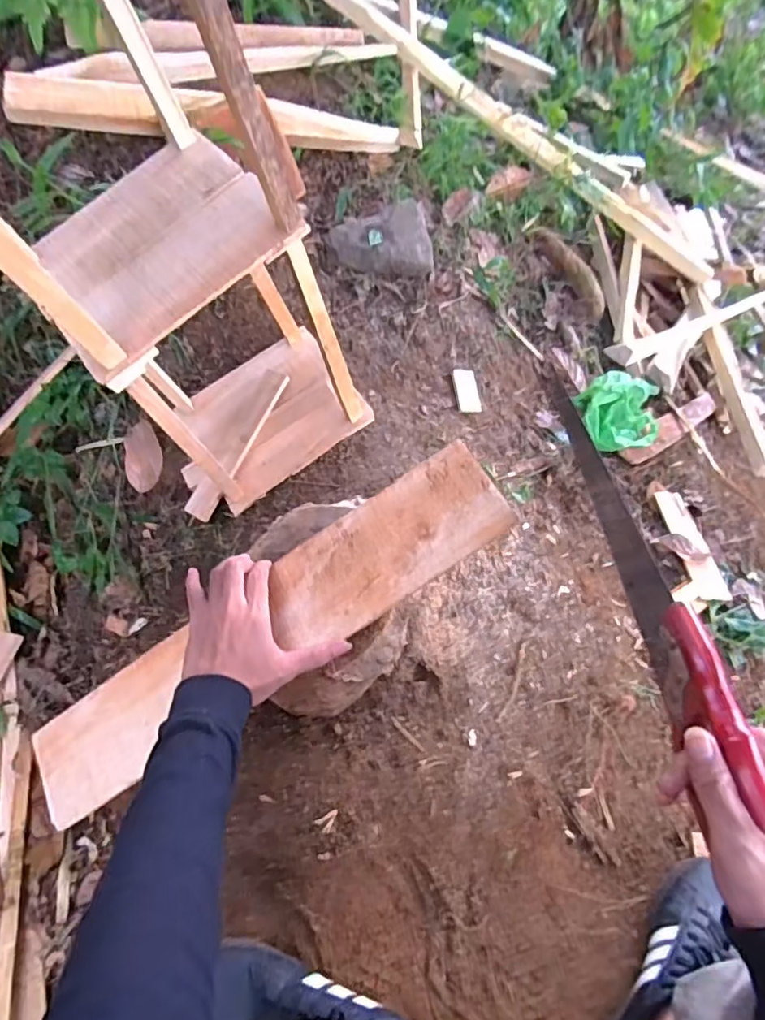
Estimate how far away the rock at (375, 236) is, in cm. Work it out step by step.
Endpoints: (327, 239), (431, 240)
Physical size ≈ 17.3 cm
Apparent size = √((431 − 327)² + (240 − 239)²) = 104 px
Focal length ≈ 580 px
Distance from the camera = focal length × physical size / apparent size = 580 × 17.3 / 104 = 96.5 cm
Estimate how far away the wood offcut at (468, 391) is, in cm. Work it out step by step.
Endpoints: (461, 368), (471, 414)
Physical size ≈ 7.5 cm
Apparent size = √((471 − 461)² + (414 − 368)²) = 47 px
Distance from the camera = focal length × physical size / apparent size = 580 × 7.5 / 47 = 92.6 cm
